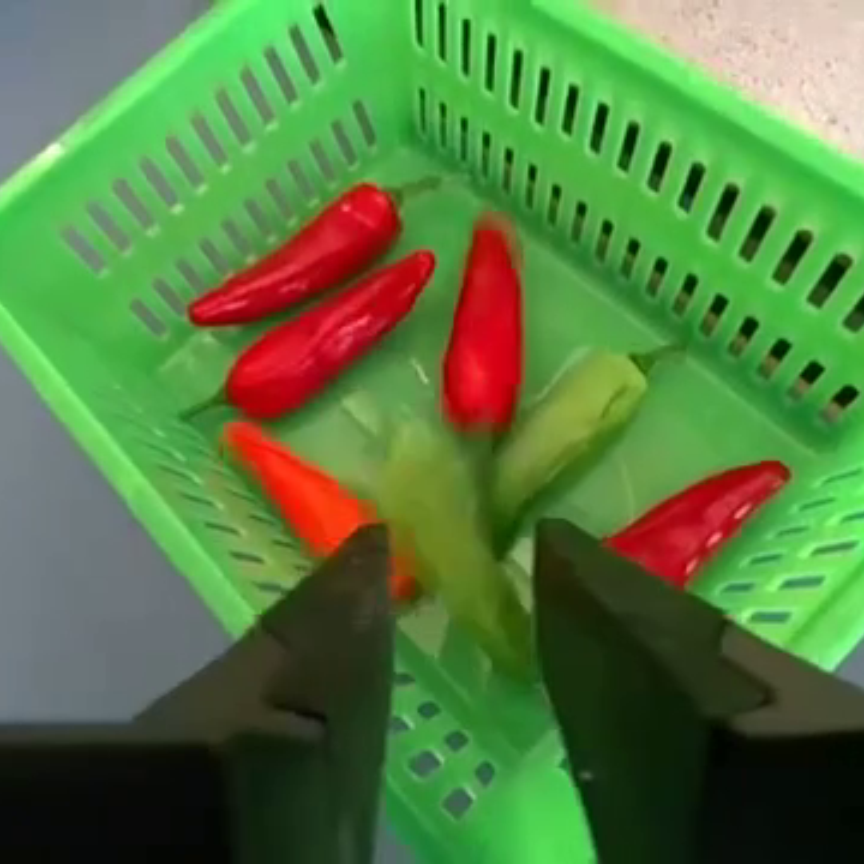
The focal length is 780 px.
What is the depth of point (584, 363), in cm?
16.5
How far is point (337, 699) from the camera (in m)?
0.062
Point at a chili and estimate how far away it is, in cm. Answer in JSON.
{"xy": [320, 507], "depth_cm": 15.9}
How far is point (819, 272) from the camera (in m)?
0.130
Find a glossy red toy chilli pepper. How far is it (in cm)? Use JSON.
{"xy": [310, 349], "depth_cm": 17.3}
